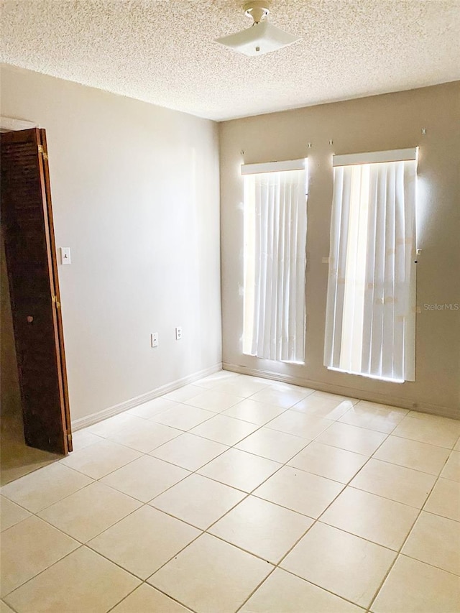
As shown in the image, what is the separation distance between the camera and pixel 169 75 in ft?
9.26

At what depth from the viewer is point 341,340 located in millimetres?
3713

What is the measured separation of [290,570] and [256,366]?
2465mm

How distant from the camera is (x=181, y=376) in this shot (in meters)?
4.05

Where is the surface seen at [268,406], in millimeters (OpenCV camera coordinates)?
(295, 765, 3592)

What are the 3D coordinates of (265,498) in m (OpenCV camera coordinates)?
(0.18, 0.97, 2.38)

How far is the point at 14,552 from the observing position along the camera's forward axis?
6.57ft

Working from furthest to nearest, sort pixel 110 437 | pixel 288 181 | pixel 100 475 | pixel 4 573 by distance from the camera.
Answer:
pixel 288 181 > pixel 110 437 > pixel 100 475 > pixel 4 573

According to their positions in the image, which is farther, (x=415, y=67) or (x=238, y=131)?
(x=238, y=131)

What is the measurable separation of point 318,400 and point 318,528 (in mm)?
1608

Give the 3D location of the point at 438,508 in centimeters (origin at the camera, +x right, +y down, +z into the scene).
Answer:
(101, 98, 227)

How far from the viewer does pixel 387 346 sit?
3484mm

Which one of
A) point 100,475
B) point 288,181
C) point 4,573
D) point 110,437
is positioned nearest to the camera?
point 4,573

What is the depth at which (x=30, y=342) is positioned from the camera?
289 cm

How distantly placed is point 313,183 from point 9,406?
2.81 m

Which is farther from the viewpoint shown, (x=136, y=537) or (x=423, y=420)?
(x=423, y=420)

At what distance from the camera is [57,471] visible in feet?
8.73

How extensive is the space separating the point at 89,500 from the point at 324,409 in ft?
6.00

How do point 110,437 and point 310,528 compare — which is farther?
point 110,437

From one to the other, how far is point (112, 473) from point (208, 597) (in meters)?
1.07

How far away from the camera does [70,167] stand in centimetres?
298

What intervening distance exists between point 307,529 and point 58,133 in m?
2.64

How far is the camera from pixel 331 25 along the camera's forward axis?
7.03 feet
